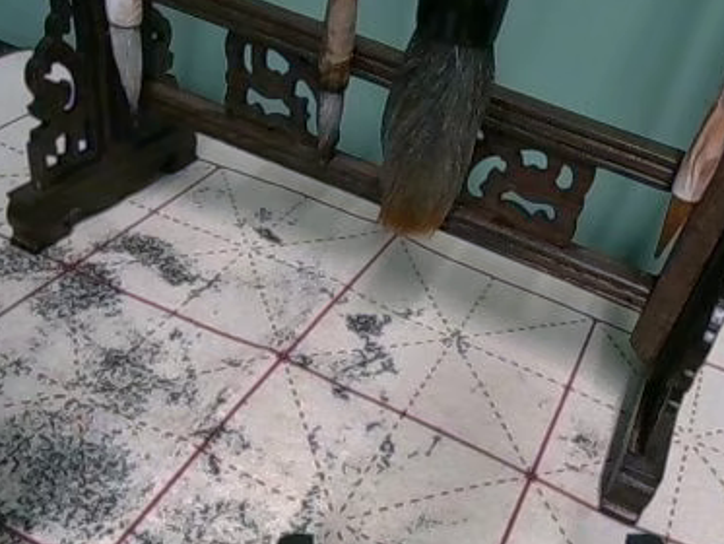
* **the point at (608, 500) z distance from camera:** 24.6 cm.
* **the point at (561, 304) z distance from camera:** 33.4 cm.
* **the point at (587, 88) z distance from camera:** 34.3 cm.
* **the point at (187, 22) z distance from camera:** 38.4 cm.
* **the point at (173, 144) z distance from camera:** 37.1 cm.
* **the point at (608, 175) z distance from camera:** 35.9 cm.
